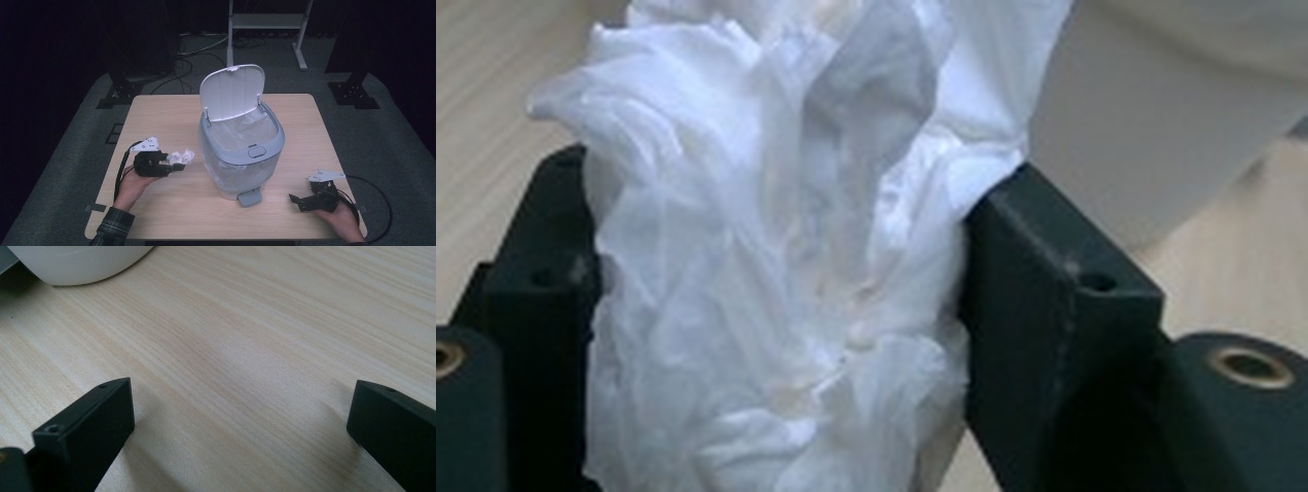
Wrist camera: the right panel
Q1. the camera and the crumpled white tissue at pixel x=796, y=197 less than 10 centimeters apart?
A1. yes

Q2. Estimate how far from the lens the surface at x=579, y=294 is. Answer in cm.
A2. Around 7.1 centimeters.

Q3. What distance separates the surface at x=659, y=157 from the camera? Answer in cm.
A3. Estimated at 7.5 centimeters.

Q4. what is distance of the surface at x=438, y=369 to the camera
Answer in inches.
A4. 2.6 inches from the camera.

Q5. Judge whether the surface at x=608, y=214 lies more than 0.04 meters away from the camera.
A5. yes

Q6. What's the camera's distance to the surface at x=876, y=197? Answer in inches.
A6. 3.2 inches or so.

